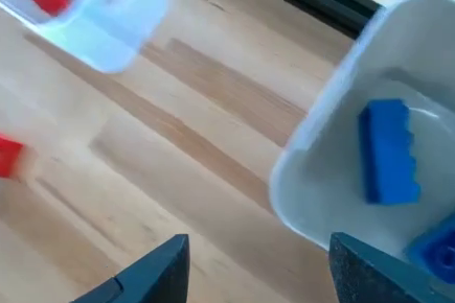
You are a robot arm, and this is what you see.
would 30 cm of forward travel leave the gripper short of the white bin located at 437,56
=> No
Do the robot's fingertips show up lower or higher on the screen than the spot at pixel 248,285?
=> Higher
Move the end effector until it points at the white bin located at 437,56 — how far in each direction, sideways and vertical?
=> Right: 11.2 cm, up: 6.0 cm
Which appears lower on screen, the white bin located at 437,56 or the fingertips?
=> The fingertips
